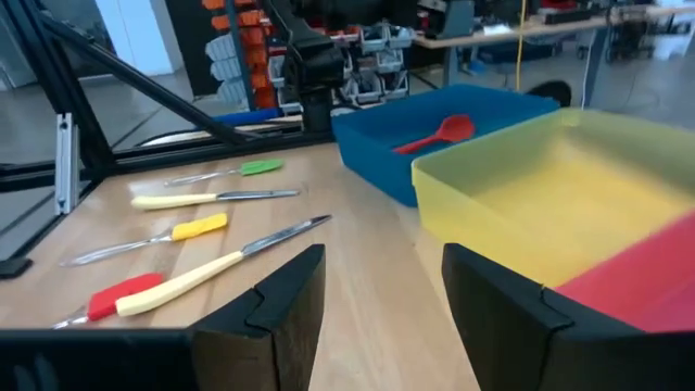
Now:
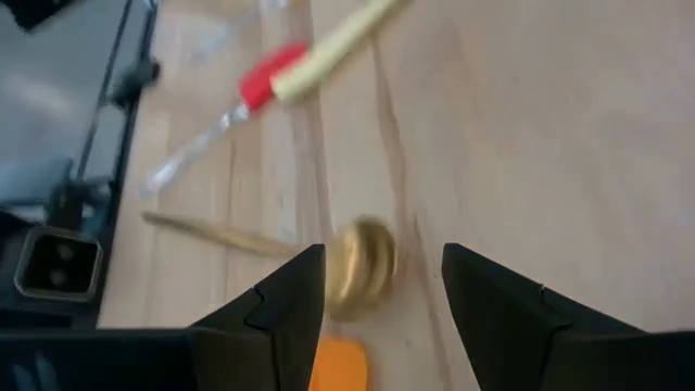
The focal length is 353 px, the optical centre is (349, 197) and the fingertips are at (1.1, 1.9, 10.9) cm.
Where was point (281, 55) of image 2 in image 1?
[137, 283]
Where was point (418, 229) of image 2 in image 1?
out of view
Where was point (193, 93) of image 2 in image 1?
[46, 295]
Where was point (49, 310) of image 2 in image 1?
out of view
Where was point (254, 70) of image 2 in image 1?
[110, 289]
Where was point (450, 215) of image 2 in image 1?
out of view
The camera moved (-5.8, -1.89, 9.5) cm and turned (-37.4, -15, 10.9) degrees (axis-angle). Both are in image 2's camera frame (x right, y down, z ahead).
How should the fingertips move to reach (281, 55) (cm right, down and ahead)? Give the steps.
In image 1: (137, 283)
Lens distortion: small
Corrected for the turn = (137, 283) rotated by (37.4, 15, -10.9) degrees = (242, 75)
Parallax in x = 242 − 281 = -39 px
Pixels from centre = 242 − 349 = -107 px
Depth = (focal length × move right − pixels from centre × move ahead) ÷ parallax = (353 × (-5.8) − (-107) × 9.5) ÷ (-39) = (-2047.4 − (-1016.5)) ÷ (-39) = -1030.9 ÷ (-39) = 26.4 cm
Right of the camera = (x − centre x) × depth ÷ focal length = (281 − 349) × 26.4 ÷ 353 = -5.1 cm
Down from the camera = (y − centre y) × depth ÷ focal length = (55 − 197) × 26.4 ÷ 353 = -10.6 cm
Offset = (right, down, depth) − fingertips = (-5.1, -10.6, 26.4) − (1.1, 1.9, 10.9) = (-6.2, -12.5, 15.5) cm
Between the fingers? no
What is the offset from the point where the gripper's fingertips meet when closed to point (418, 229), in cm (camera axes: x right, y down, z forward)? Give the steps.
In image 1: out of view, so can't triangulate
Estimated depth ≈ 17.6 cm
Right of the camera = (x − centre x) × depth ÷ focal length = (418 − 349) × 17.6 ÷ 353 = 3.4 cm
Down from the camera = (y − centre y) × depth ÷ focal length = (229 − 197) × 17.6 ÷ 353 = 1.6 cm
Offset = (right, down, depth) − fingertips = (3.4, 1.6, 17.6) − (1.1, 1.9, 10.9) = (2.3, -0.3, 6.7) cm
Between the fingers? no
